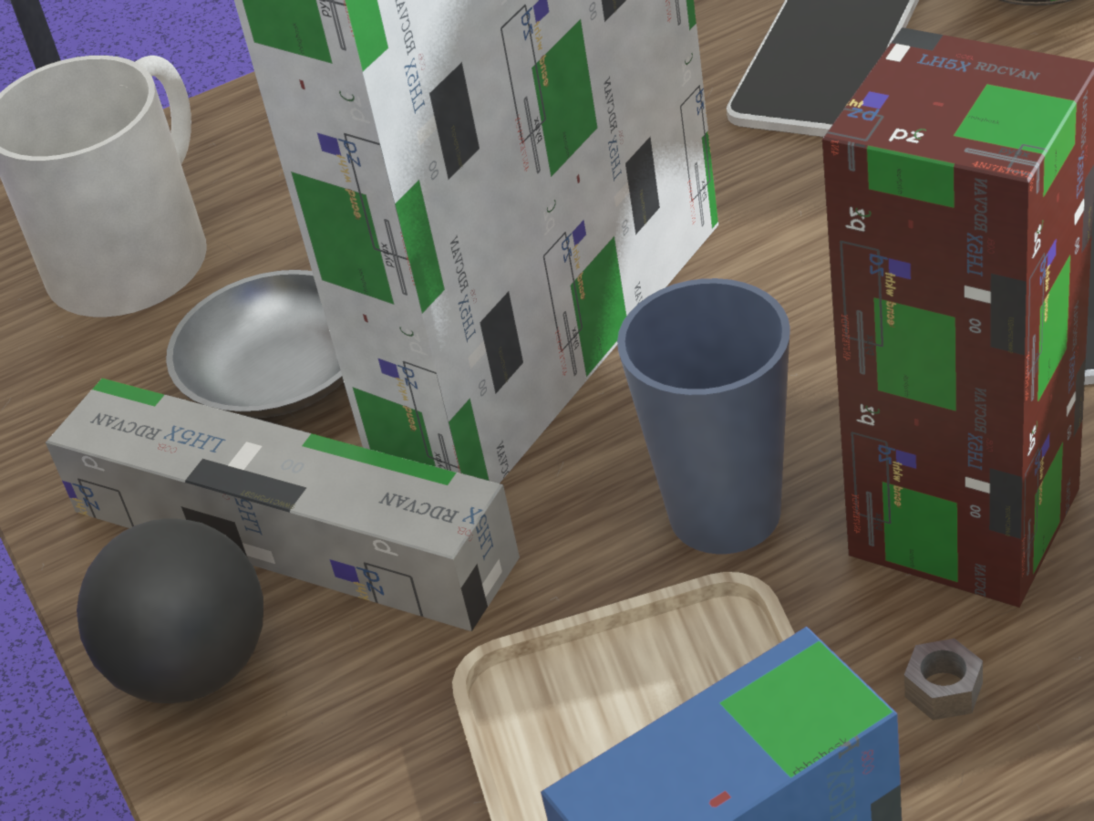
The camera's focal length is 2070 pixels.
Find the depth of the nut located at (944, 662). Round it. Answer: 78 cm
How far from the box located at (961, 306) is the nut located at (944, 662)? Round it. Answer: 15 cm
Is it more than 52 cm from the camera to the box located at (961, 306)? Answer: yes
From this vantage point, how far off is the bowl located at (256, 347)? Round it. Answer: 98 cm
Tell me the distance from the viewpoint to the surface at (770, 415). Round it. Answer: 80 cm
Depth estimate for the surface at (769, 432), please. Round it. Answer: 80 cm
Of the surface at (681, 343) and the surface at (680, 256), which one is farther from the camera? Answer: the surface at (680, 256)
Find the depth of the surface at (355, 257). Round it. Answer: 80 cm
